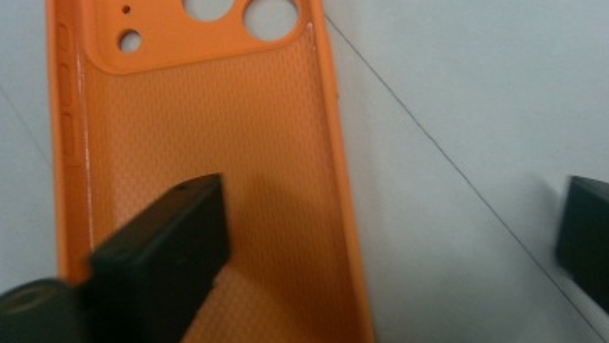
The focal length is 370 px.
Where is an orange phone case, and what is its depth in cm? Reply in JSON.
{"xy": [215, 102], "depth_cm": 10.7}
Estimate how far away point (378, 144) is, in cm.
10.4
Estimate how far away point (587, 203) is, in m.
0.07
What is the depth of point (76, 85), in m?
0.11
